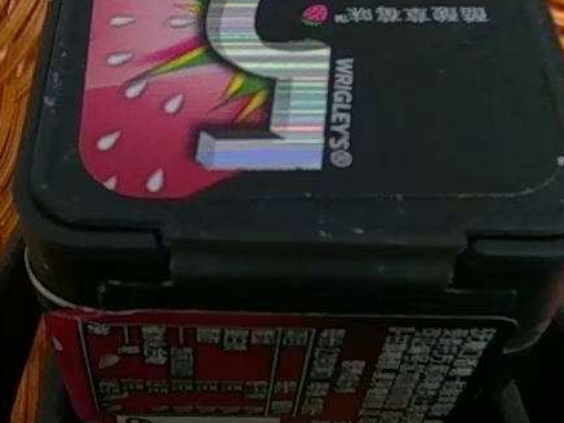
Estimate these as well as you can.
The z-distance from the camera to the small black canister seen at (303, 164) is 7.5 cm.
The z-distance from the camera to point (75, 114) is 7.6 cm.
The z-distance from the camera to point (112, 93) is 7.7 cm.
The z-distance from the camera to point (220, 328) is 7.9 cm.
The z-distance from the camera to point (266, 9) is 8.5 cm.
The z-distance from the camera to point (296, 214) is 7.2 cm.
